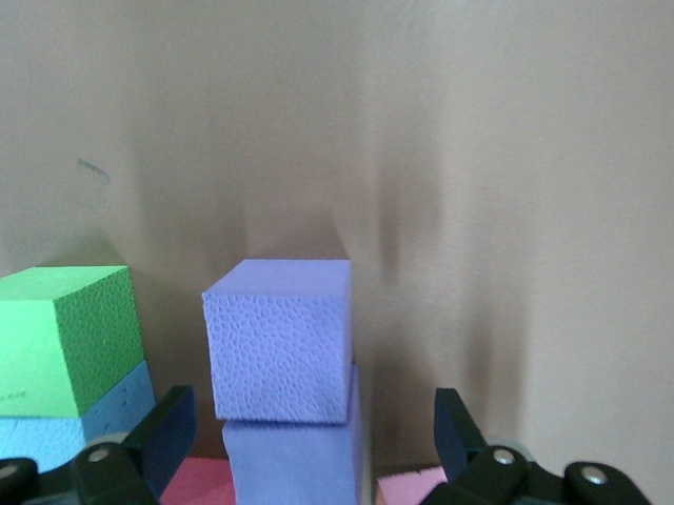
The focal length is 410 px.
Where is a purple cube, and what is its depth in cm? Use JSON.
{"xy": [277, 315], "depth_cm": 16.4}
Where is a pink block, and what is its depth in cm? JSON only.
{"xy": [202, 481], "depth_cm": 24.6}
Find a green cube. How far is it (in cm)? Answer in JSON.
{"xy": [71, 342], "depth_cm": 19.0}
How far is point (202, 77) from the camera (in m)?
0.208
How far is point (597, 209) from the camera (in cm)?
20.6
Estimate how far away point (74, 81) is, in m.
0.214
